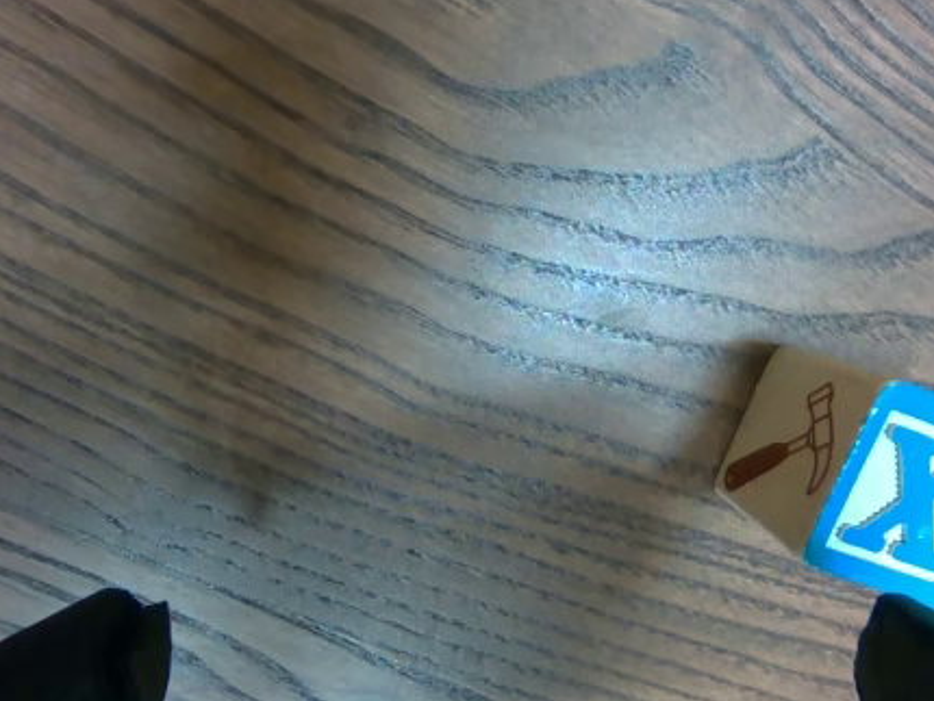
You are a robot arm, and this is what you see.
(1) In the tool frame, what is the left/right and up/down move toward the wooden cube at (878, 472)? Reply in plain English.
Solution: Adjust 5.9 centimeters right and 1.4 centimeters up.
(2) Tell me the distance between the camera and the wooden cube at (878, 472). Reply in plain English.
Solution: It's roughly 10.5 centimeters from the lens.
